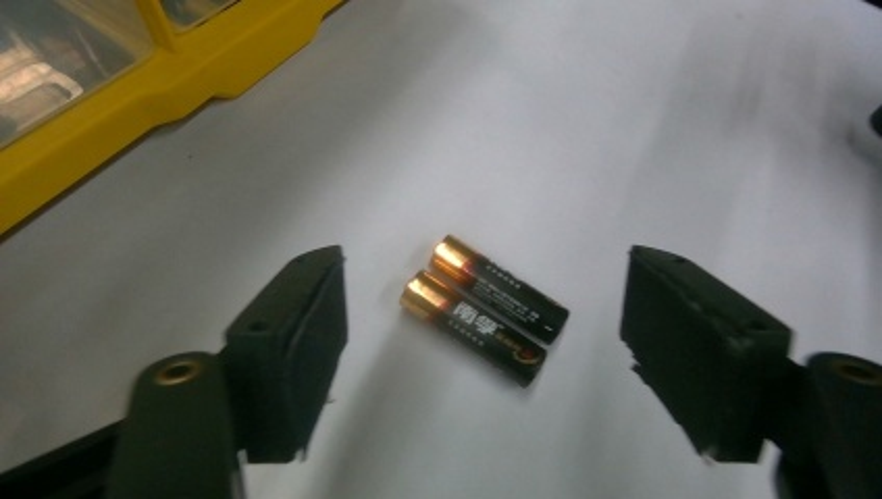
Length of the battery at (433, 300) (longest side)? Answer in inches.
1.9 in.

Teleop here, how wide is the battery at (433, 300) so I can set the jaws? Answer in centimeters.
1.2 cm.

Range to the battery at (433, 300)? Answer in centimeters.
14.5 cm.

